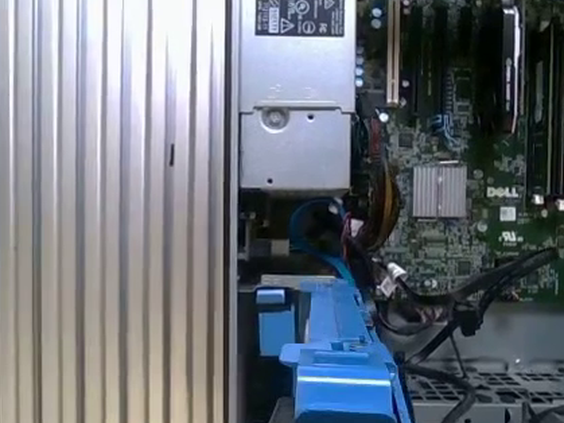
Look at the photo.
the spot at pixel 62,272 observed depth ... 474 millimetres
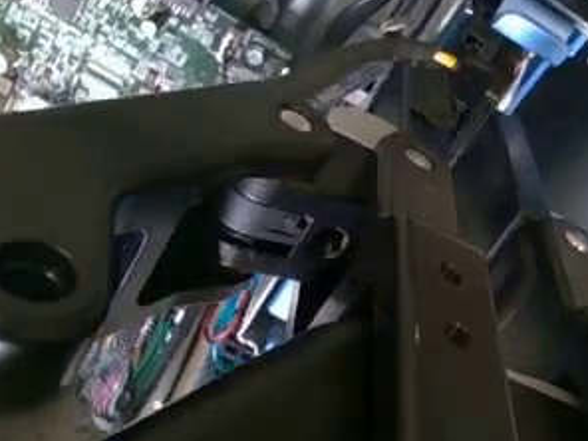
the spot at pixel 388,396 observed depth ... 74 millimetres
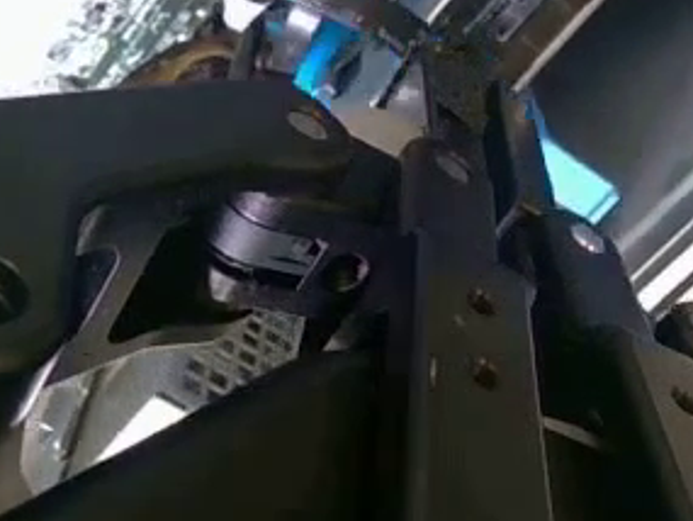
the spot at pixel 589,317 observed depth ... 105 millimetres
